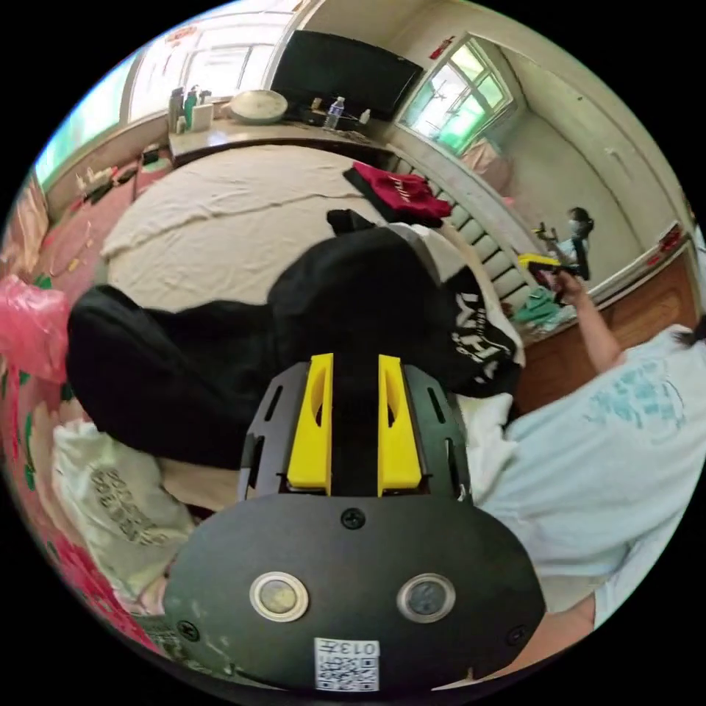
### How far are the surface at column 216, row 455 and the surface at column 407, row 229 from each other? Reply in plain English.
I'd say 46.1cm.

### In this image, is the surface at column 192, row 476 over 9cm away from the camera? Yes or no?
Yes

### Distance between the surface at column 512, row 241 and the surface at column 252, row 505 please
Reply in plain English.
That's roughly 139.5cm.

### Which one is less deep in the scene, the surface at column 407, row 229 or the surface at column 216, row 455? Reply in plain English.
The surface at column 216, row 455.

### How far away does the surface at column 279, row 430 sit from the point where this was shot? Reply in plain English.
About 7.6cm.

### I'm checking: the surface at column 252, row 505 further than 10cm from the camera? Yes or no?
No

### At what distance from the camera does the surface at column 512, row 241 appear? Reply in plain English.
The surface at column 512, row 241 sits about 85.1cm away.

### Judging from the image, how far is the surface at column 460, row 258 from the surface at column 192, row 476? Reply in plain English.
My estimate is 60.7cm.

